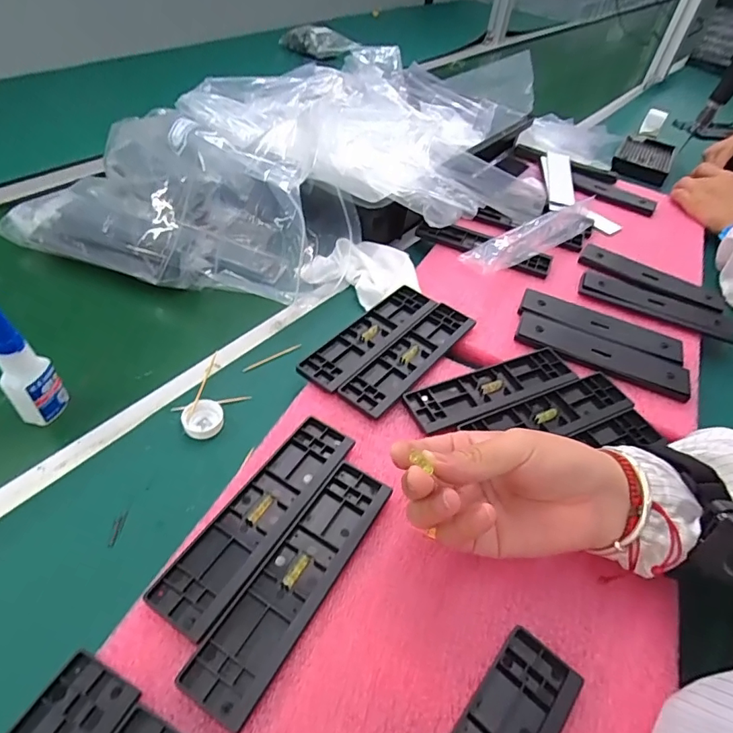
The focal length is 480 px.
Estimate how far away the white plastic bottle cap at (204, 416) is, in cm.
38.3
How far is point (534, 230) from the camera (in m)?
0.572
